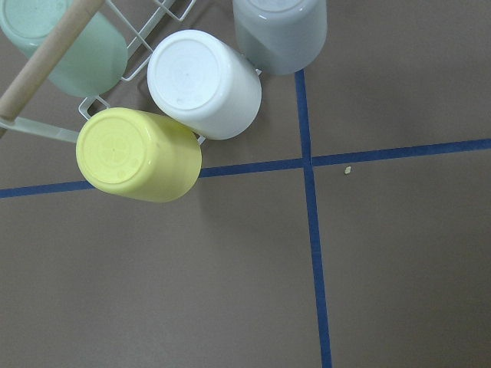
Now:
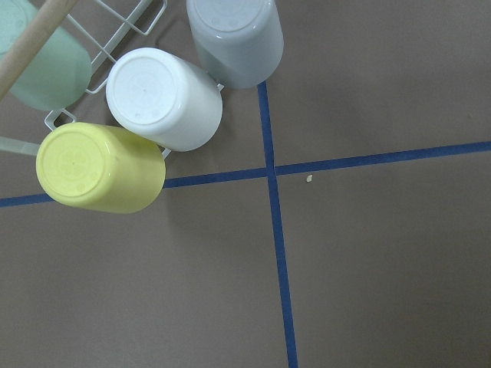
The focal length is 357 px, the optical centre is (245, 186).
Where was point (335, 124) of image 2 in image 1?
[377, 113]
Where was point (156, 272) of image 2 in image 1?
[188, 263]
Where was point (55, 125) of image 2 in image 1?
[89, 113]
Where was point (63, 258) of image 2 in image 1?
[95, 246]
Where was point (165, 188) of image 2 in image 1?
[200, 177]
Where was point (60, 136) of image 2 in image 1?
[101, 121]
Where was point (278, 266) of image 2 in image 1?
[313, 260]
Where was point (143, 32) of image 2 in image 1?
[178, 18]
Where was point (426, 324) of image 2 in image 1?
[470, 325]
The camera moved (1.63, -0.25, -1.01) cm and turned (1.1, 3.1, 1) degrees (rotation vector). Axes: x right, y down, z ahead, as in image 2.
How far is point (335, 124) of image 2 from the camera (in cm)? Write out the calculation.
Same point in image 1: (377, 113)
Lens distortion: small
Corrected for the turn = (377, 113) rotated by (-1.1, -3.1, -1) degrees = (354, 119)
Disparity in x = 354 - 335 = 19 px
Pixels from centre = 354 - 245 = 109 px
Depth = (focal length * move right - pixels from centre * move ahead) / disparity = (357 * 1.63 - 109 * (-1.01)) / 19 = (581.91 - (-110.09)) / 19 = 692 / 19 = 36.4 cm
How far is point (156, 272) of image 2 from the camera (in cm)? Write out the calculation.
Same point in image 1: (188, 263)
Lens distortion: small
Corrected for the turn = (188, 263) rotated by (-1.1, -3.1, -1) degrees = (169, 272)
Disparity in x = 169 - 156 = 13 px
Pixels from centre = 169 - 245 = -76 px
Depth = (focal length * move right - pixels from centre * move ahead) / disparity = (357 * 1.63 - (-76) * (-1.01)) / 13 = (581.91 - 76.76) / 13 = 505.15 / 13 = 38.9 cm
